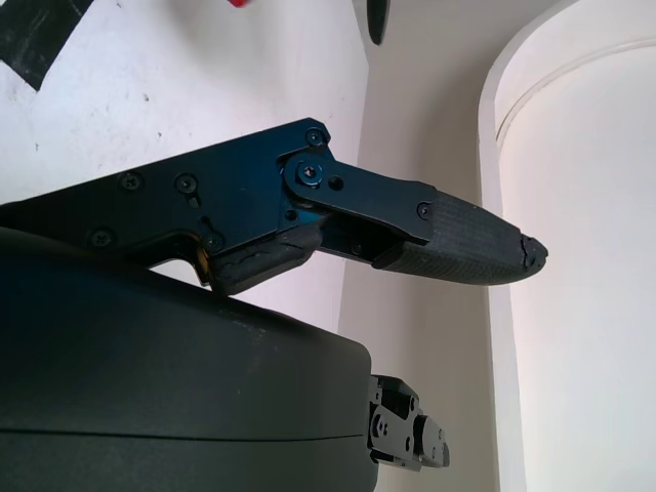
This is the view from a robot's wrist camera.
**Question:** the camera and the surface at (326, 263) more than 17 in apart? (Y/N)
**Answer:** Y

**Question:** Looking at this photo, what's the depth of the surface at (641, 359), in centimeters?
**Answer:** About 72.7 cm.

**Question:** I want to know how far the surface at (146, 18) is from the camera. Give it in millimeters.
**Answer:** Maybe 280 mm.

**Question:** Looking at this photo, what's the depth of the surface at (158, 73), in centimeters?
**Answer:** The surface at (158, 73) sits about 29.1 cm away.

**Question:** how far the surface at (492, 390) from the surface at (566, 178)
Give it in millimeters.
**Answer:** Best guess: 562 mm.

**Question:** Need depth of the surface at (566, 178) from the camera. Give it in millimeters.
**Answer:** Its depth is about 947 mm.

